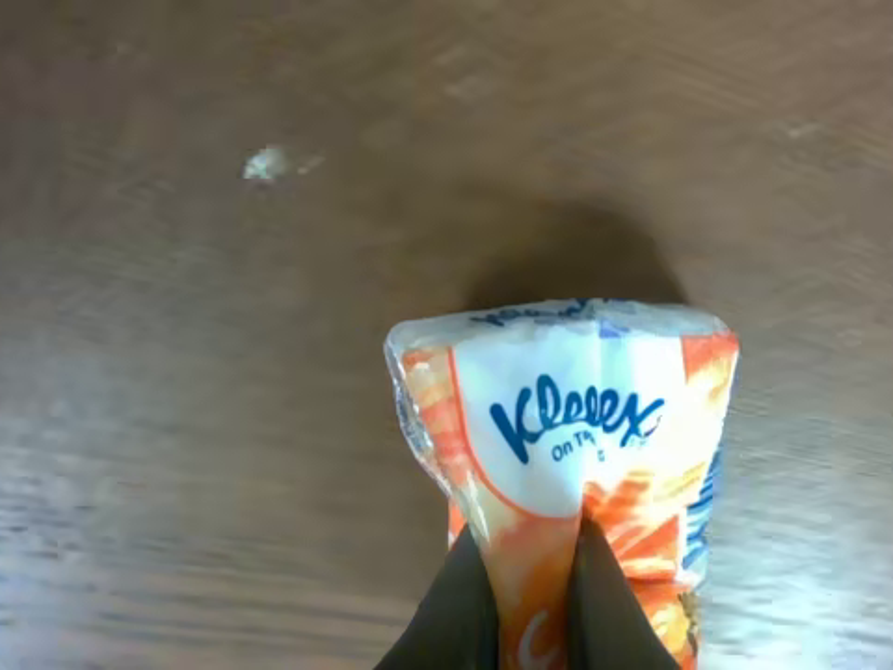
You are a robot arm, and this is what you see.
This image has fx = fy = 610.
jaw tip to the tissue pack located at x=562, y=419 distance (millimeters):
32
